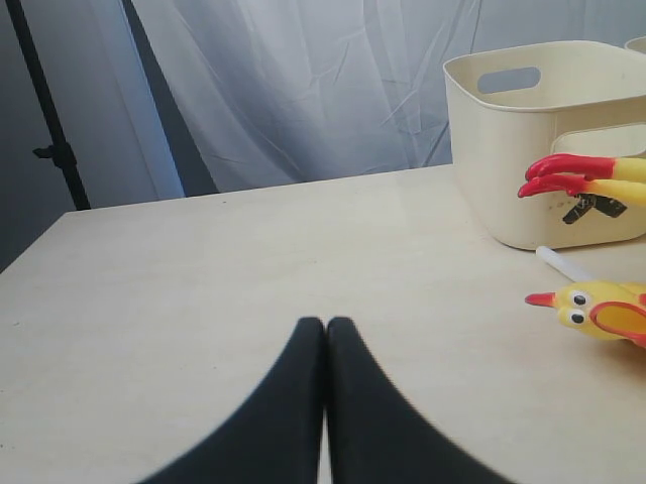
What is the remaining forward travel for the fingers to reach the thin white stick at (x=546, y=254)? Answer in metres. 0.316 m.
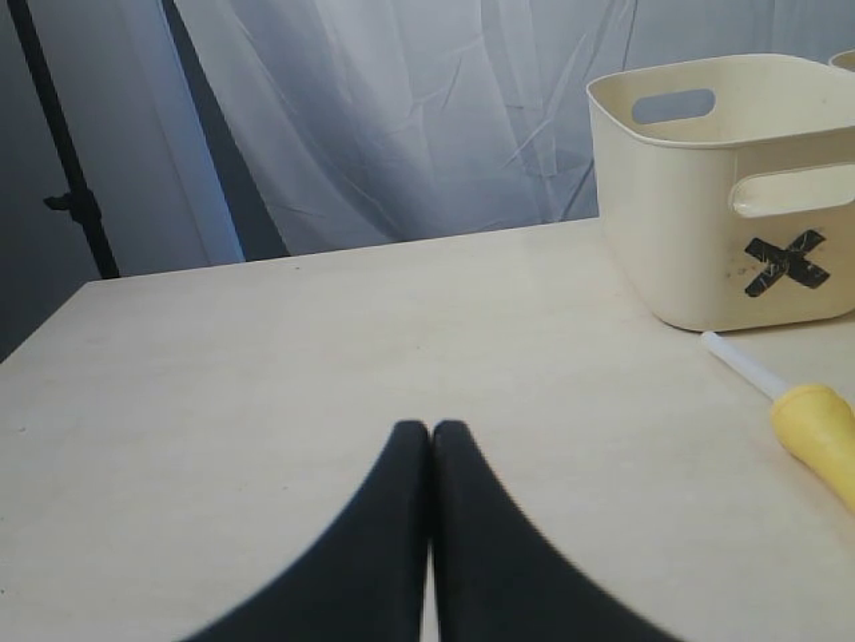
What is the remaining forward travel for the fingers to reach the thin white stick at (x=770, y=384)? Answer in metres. 0.266 m.
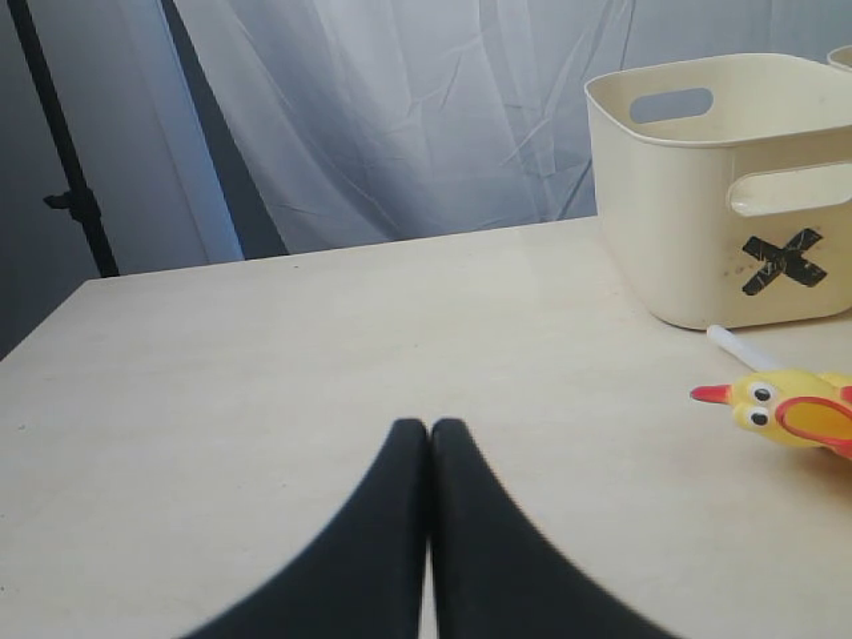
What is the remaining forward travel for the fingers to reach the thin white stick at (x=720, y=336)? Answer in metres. 0.316 m.
